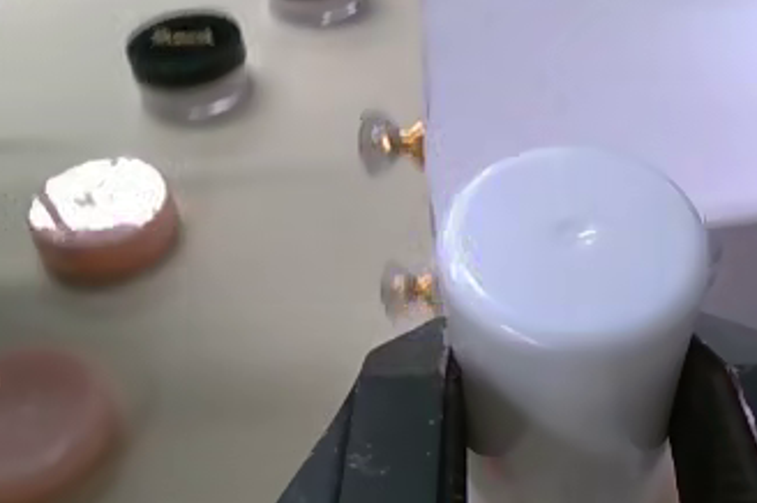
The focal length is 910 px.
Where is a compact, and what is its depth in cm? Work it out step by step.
Position in the image: (188, 58)
Opposite edges: (138, 80), (246, 53)
Size in pixels = √((246 - 138)² + (80 - 53)²) = 111 px
True size ≈ 4.9 cm
Distance from the camera = focal length · true size / size in pixels = 910 · 4.9 / 111 = 40.2 cm
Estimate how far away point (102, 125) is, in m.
0.411
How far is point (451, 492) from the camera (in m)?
0.069
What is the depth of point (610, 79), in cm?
21.1
